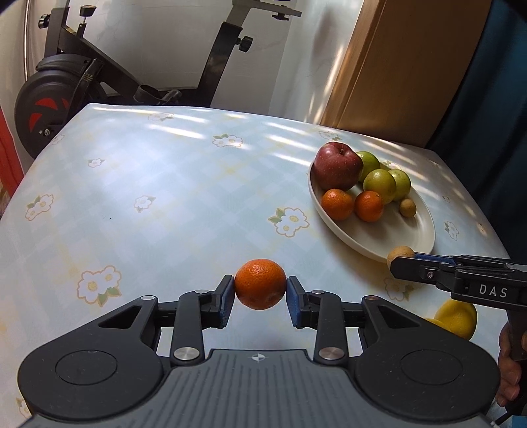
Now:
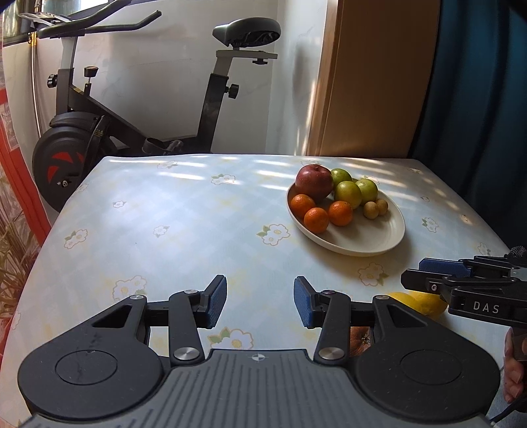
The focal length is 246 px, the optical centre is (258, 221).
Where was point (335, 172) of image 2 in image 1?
[361, 155]
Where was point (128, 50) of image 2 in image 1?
out of view
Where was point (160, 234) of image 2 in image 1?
[143, 208]
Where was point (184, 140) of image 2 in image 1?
[183, 90]
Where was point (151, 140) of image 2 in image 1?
[144, 88]
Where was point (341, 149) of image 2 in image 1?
[361, 126]
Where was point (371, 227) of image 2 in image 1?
[399, 227]
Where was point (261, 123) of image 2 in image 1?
[268, 83]
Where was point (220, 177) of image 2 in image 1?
[224, 138]
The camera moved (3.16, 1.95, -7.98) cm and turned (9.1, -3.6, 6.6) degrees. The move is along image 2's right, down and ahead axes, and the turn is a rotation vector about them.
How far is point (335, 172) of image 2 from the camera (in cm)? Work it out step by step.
Match in image 1: (361, 155)
Lens distortion: too large to triangulate
Depth ~ 40.5 cm
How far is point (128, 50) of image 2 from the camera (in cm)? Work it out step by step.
Match in image 1: out of view, so can't triangulate
Depth ~ 76.3 cm
